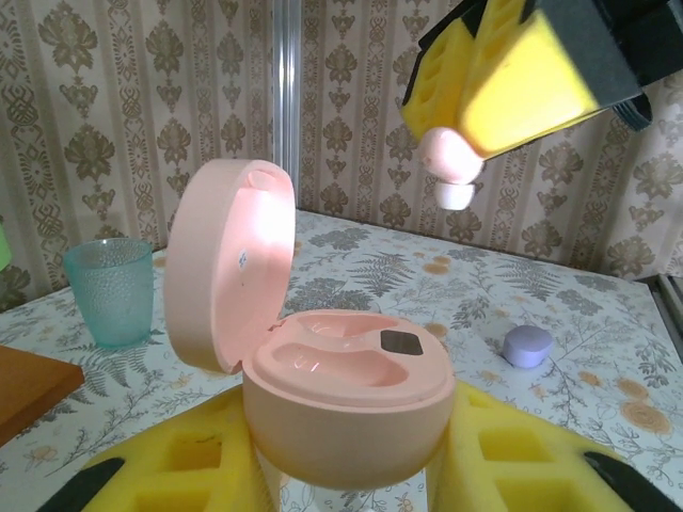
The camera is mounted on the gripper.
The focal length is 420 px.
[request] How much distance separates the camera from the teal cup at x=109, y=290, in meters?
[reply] 0.383 meters
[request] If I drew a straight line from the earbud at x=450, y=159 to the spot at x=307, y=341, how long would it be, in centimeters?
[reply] 7.4 centimeters
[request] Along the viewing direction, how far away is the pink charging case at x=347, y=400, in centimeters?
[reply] 6.0 centimeters
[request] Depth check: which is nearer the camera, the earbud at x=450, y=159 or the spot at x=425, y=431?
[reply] The spot at x=425, y=431
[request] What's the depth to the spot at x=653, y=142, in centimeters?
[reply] 62.9 centimeters
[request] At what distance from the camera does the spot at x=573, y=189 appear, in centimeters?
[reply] 69.7 centimeters
